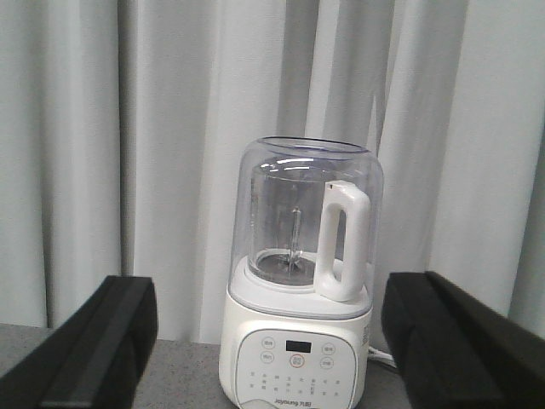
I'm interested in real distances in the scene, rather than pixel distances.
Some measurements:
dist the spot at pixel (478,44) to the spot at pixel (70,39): 60.5 centimetres.
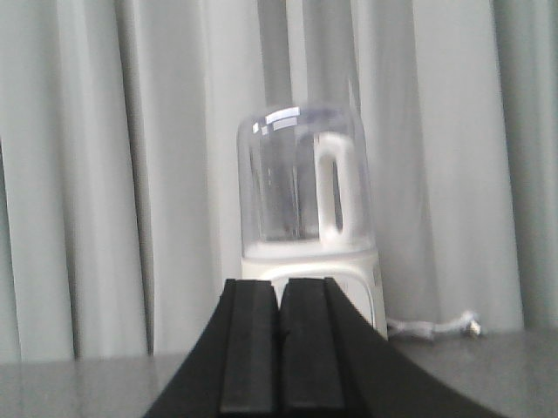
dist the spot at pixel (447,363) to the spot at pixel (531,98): 46.0 centimetres.
